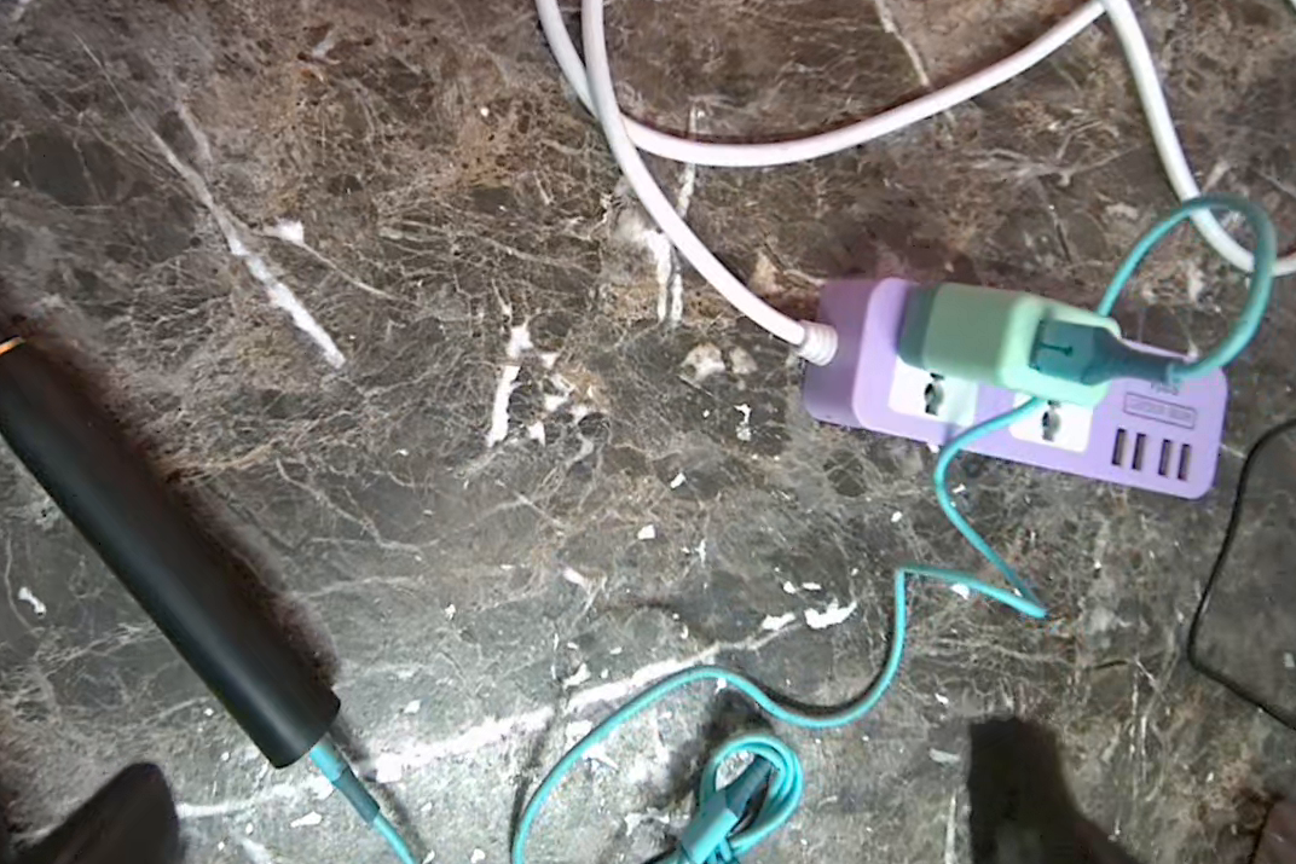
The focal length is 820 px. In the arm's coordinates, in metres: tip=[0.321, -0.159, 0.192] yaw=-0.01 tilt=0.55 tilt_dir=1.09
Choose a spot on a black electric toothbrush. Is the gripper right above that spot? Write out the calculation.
Black electric toothbrush: at (86, 464)
Spot straight below the gripper: (427, 519)
Gap right in the image ≈ -0.093 m
Gap up in the image ≈ 0.023 m
Image right, in the arm's axes = (cos(yaw), sin(yaw)) = (cos(-0.01), sin(-0.01)) = (1.000, -0.010)
Image up, in the arm's axes = (-sin(yaw), cos(yaw)) = (0.010, 1.000)
Move = gap right × image right + gap up × image up = -0.093 × (1.000, -0.010) + 0.023 × (0.010, 1.000) = (-0.093, 0.024) m
Target = tip + move = (0.321, -0.159) + (-0.093, 0.024) = (0.228, -0.135) m
Length of the move = √((-0.093)² + 0.024²) = 0.096 m
Lined up (within 0.02 m)? 0.096 ≥ 0.02, so no
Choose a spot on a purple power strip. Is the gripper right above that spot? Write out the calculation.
Purple power strip: at (1141, 439)
Spot straight below the gripper: (427, 519)
Gap right in the image ≈ 0.257 m
Gap up in the image ≈ 0.020 m
Image right, in the arm's axes = (cos(yaw), sin(yaw)) = (cos(-0.01), sin(-0.01)) = (1.000, -0.010)
Image up, in the arm's axes = (-sin(yaw), cos(yaw)) = (0.010, 1.000)
Move = gap right × image right + gap up × image up = 0.257 × (1.000, -0.010) + 0.020 × (0.010, 1.000) = (0.257, 0.017) m
Target = tip + move = (0.321, -0.159) + (0.257, 0.017) = (0.578, -0.142) m
Length of the move = √(0.257² + 0.017²) = 0.258 m
Lined up (within 0.02 m)? 0.258 ≥ 0.02, so no
